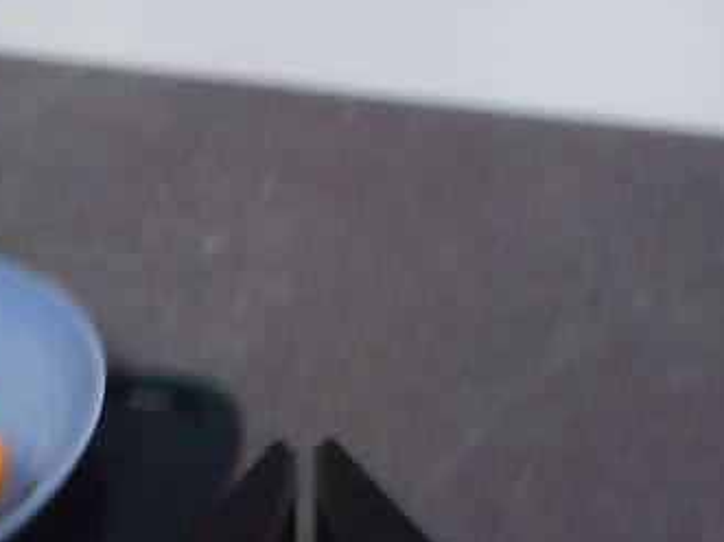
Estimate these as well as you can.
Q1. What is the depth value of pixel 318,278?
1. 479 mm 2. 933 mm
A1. 1. 479 mm

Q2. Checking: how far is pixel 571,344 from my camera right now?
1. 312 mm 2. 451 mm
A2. 2. 451 mm

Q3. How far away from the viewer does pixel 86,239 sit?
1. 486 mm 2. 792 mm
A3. 1. 486 mm

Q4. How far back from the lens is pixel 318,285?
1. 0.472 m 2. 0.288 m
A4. 1. 0.472 m

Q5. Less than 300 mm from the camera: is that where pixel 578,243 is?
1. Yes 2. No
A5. 2. No

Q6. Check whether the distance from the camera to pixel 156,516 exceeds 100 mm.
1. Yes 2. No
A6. 1. Yes

